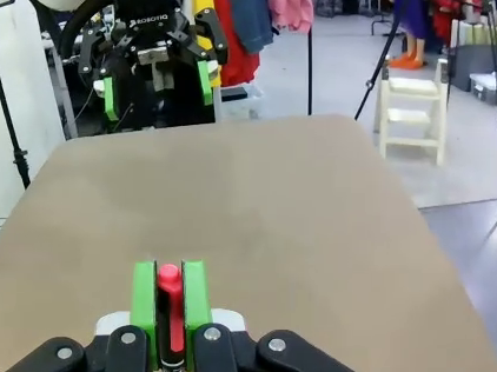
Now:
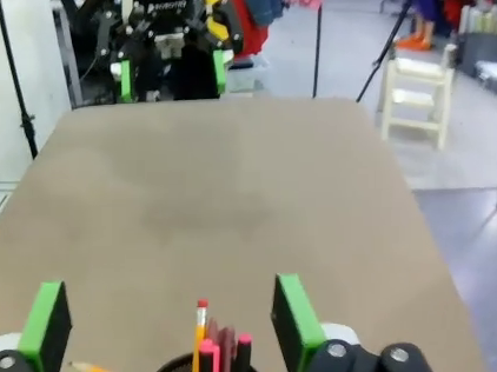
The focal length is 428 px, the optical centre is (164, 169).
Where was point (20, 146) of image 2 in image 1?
[15, 184]
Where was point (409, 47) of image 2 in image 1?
[401, 67]
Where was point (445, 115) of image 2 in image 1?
[442, 131]
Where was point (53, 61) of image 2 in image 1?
[47, 101]
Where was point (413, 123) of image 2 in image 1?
[411, 141]
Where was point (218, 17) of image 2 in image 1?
[201, 29]
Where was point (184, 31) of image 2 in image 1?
[167, 44]
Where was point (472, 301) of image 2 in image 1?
[482, 314]
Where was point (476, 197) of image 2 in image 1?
[478, 209]
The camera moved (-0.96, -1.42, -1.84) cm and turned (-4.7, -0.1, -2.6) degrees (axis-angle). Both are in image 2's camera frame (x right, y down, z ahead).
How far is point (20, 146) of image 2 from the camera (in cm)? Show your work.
In image 1: (15, 184)
Lens distortion: too large to triangulate
Depth ≈ 198.5 cm
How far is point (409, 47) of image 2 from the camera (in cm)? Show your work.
In image 1: (401, 67)
Lens distortion: too large to triangulate
Depth ≈ 383.8 cm
